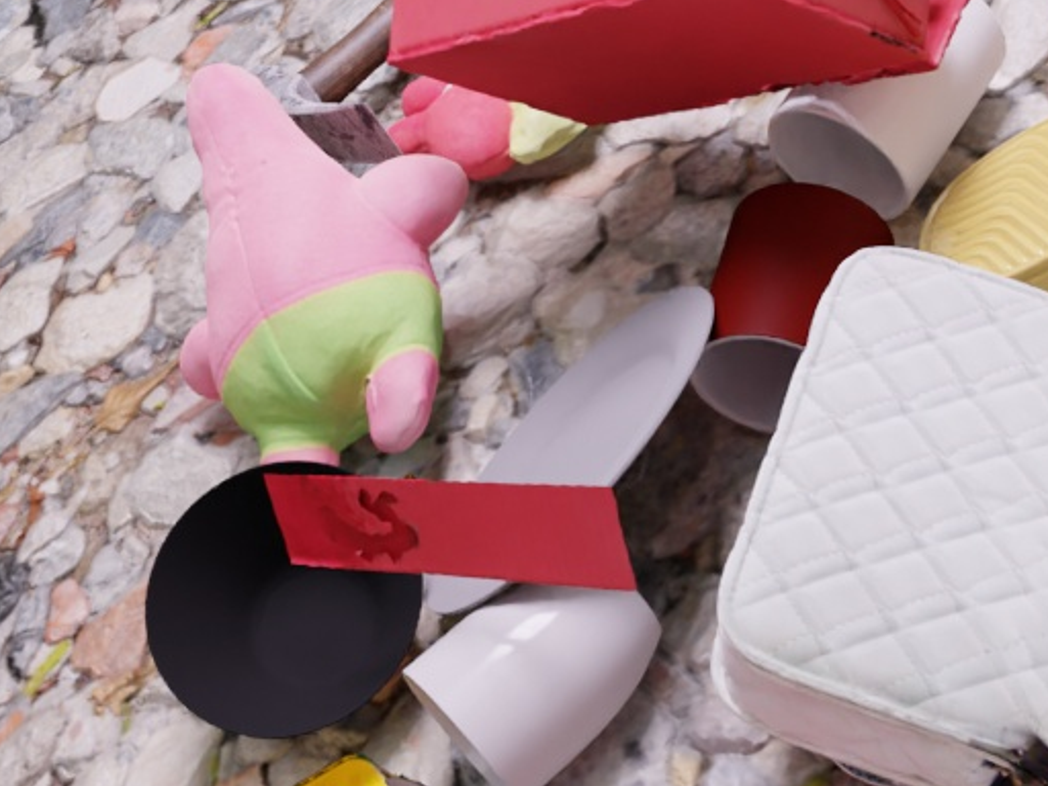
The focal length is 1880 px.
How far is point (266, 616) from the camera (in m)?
0.805
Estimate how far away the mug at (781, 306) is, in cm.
80.1
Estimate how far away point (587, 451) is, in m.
0.794
